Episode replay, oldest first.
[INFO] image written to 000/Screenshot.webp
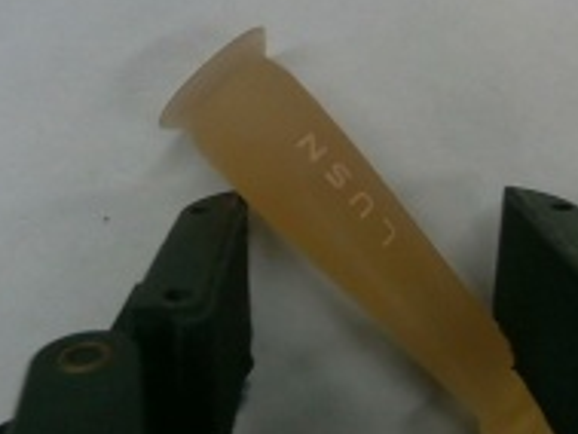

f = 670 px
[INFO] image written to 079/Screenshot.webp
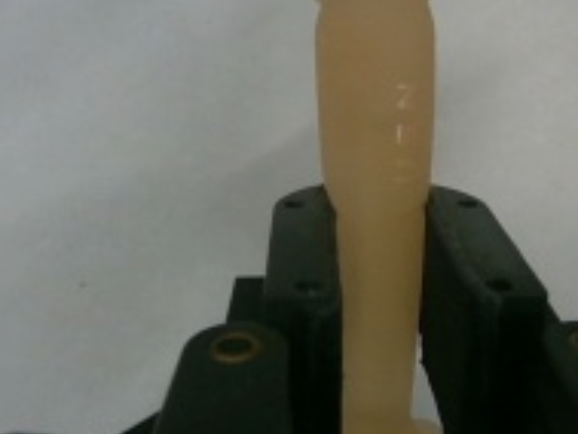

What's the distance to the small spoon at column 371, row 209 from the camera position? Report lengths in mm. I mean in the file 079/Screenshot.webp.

84

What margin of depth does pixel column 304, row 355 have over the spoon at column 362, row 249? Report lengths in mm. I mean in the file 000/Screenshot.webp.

23

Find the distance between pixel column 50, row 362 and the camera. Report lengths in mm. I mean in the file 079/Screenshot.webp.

134

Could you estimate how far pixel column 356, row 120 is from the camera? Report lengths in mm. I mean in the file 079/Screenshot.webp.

81

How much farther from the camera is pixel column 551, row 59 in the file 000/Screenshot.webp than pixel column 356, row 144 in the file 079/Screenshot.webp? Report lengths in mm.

26

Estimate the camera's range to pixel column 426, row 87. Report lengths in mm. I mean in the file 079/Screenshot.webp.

83

